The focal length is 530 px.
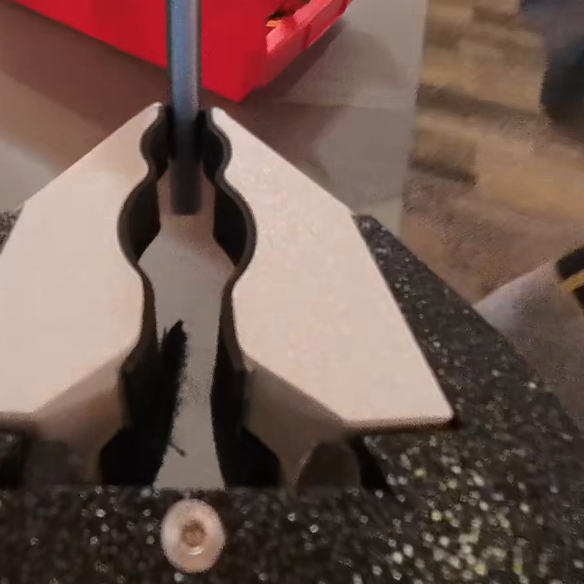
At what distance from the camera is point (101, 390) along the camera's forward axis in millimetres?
69

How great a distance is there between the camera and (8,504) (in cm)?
5.3

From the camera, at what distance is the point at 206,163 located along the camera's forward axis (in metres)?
0.12

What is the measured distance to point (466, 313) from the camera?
87mm

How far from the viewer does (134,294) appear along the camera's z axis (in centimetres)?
7.9

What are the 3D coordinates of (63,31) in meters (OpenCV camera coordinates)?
(-0.186, -0.210, 0.375)

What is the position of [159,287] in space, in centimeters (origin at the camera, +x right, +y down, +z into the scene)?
(-6.9, -0.3, 27.1)

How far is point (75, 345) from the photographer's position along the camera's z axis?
0.233ft

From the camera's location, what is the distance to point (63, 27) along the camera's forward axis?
1.235 ft

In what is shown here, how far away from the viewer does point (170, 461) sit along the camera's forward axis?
0.23 metres

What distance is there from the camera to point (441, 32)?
6.350ft
